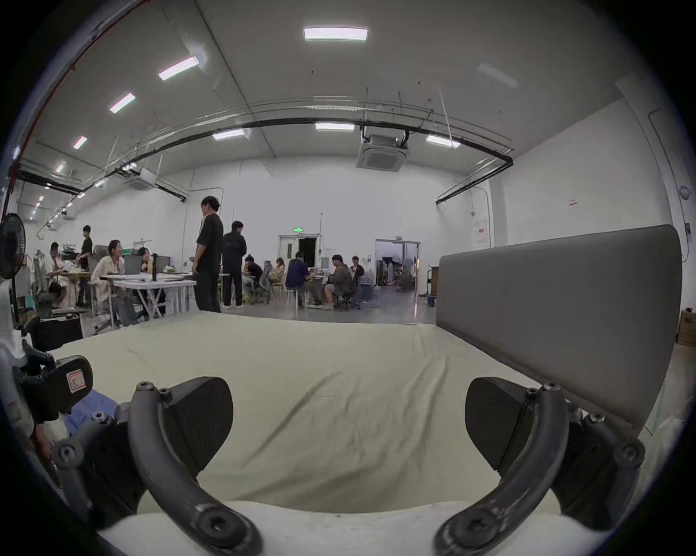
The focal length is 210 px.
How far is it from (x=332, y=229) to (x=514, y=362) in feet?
23.030

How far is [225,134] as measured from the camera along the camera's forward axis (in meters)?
4.781

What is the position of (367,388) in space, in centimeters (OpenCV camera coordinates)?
(5.9, 34.4, 58.1)

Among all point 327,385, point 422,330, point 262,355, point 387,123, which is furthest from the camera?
point 387,123

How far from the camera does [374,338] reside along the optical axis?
3.668 ft

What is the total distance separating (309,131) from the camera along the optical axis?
18.017ft

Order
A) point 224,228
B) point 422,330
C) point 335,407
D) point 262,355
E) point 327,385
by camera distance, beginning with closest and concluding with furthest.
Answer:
point 335,407
point 327,385
point 262,355
point 422,330
point 224,228

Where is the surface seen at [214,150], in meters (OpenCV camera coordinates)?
(-5.017, -4.819, 5.769)

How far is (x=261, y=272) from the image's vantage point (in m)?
4.686

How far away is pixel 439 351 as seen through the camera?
0.879 m

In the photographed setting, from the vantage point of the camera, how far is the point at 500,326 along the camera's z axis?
2.387ft

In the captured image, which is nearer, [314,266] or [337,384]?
[337,384]

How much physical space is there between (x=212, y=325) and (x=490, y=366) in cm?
148.4

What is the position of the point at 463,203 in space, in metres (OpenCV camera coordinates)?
(4.814, -3.103, 7.383)

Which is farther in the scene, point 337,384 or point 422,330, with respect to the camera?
point 422,330

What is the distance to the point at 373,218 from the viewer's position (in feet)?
23.892

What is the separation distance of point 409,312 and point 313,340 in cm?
416.7

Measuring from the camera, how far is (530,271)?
1.873 feet

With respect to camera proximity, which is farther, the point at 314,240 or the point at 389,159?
the point at 314,240

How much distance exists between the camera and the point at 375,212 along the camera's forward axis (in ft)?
23.884

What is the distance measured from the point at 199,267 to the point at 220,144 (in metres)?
6.574

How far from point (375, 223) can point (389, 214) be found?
0.656 metres

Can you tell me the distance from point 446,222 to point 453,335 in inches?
297.26
